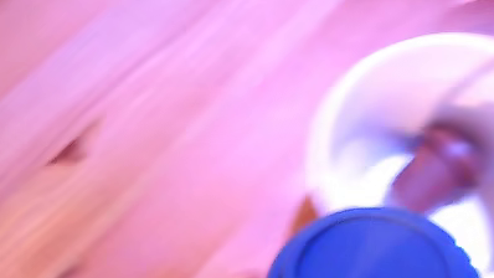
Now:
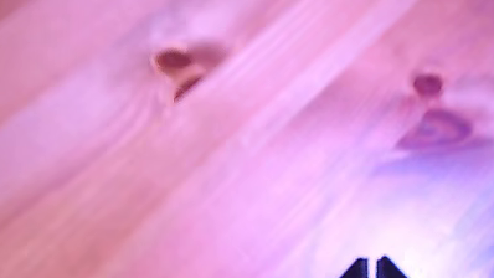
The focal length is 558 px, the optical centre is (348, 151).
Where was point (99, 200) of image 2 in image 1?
[201, 55]
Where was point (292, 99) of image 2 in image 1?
out of view
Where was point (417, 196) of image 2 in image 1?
[491, 33]
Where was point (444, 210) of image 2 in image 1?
out of view
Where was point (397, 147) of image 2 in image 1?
out of view
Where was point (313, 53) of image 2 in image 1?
out of view
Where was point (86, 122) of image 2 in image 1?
out of view
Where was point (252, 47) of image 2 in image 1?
out of view
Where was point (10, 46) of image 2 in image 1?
out of view
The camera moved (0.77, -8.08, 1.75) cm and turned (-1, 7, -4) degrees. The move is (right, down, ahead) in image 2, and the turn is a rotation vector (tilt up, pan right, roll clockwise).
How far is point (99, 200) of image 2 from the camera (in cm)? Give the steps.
In image 1: (201, 55)
Lens distortion: small
Corrected for the turn = (201, 55) rotated by (1, -7, 4) degrees = (133, 28)
Parallax in y = 28 - 200 = -172 px
Pixels from centre = 28 - 151 = -123 px
Depth = (focal length · move down - pixels from centre · move ahead) / parallax = (558 · (-8.08) - (-123) · 1.75) / (-172) = (-4508.64 - (-215.25)) / (-172) = -4293.39 / (-172) = 25.0 cm
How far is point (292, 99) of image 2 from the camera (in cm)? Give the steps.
In image 1: out of view, so can't triangulate
Depth ≈ 27.7 cm
